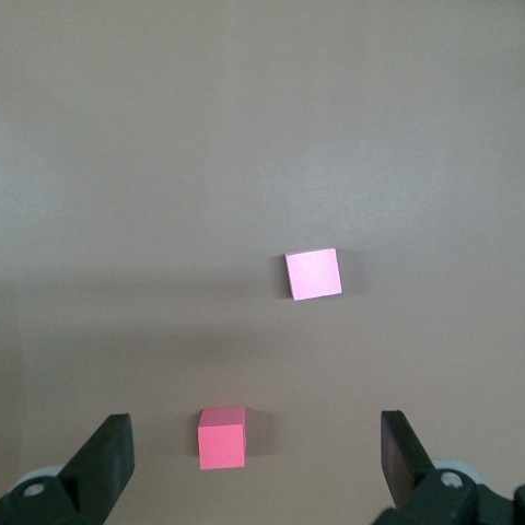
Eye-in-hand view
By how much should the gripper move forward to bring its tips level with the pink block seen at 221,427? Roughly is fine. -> around 37 centimeters
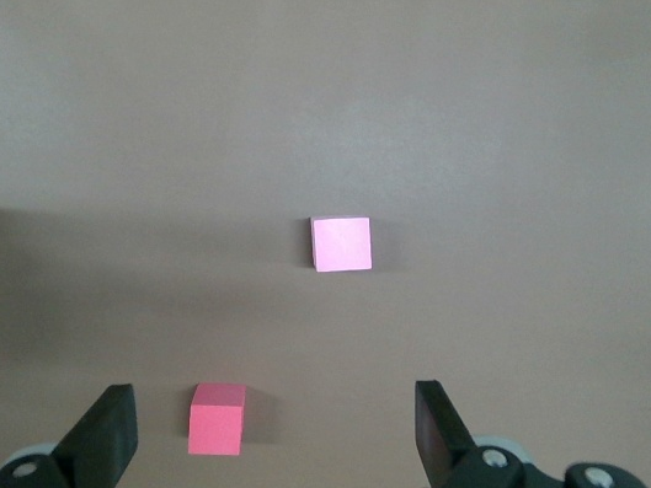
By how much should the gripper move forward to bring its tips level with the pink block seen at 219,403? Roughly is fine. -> around 37 centimeters
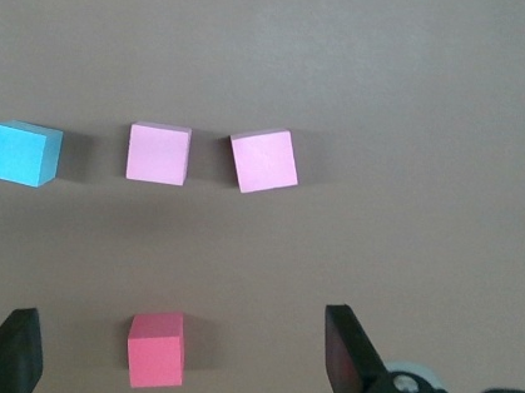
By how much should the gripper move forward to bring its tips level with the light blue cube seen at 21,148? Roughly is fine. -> around 36 centimeters
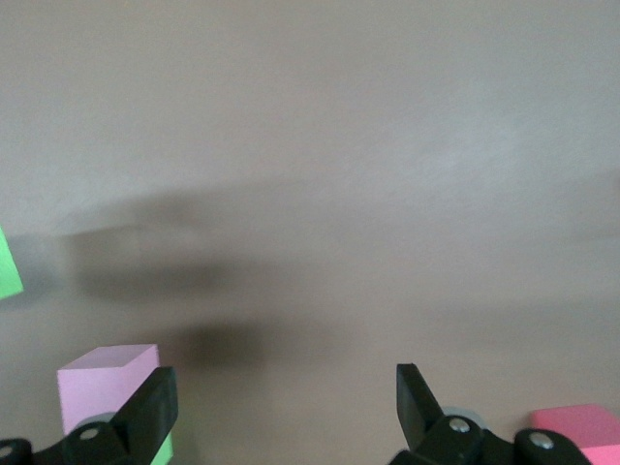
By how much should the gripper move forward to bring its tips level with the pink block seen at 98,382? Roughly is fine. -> around 14 centimeters
